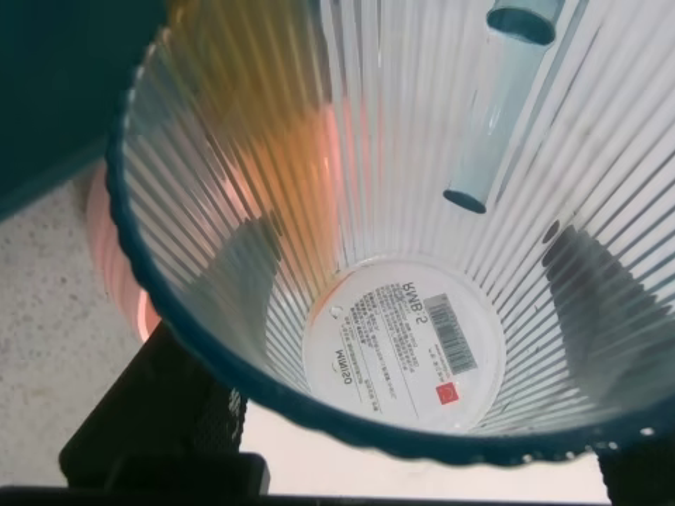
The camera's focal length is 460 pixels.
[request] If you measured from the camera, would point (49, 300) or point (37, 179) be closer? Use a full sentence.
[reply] Of point (49, 300) and point (37, 179), the one in front from the camera's view is point (37, 179).
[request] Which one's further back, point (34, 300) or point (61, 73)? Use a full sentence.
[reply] Of point (34, 300) and point (61, 73), the more remote from the camera is point (34, 300).
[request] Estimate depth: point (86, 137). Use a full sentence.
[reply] Along the camera's viewing axis, point (86, 137) is 0.110 m out.
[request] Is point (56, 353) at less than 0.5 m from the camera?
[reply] Yes
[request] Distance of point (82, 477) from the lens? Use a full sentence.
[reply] The distance from the camera to point (82, 477) comes out to 0.067 m.
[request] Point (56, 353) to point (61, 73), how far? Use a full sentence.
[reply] The distance of point (56, 353) from point (61, 73) is about 0.218 m.
